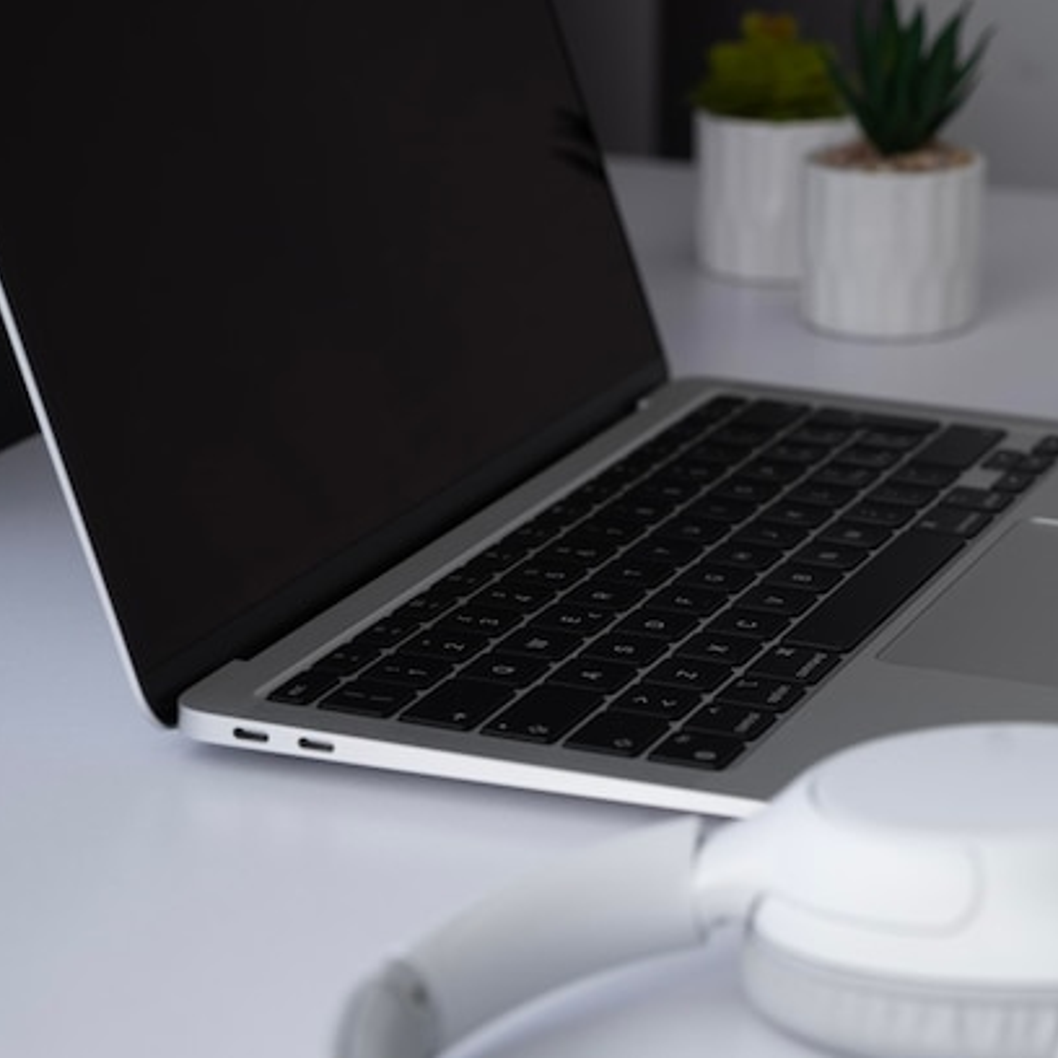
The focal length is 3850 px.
The span of the textured white planter at column 893, row 250 from edge to edge is 6.2 centimetres.
Between the textured white planter at column 893, row 250 and the keyboard key at column 875, row 592, the one closer to the camera is the keyboard key.
Looking at the white plastic casing at column 981, row 854 and the laptop keyboard, the one further back is the laptop keyboard.
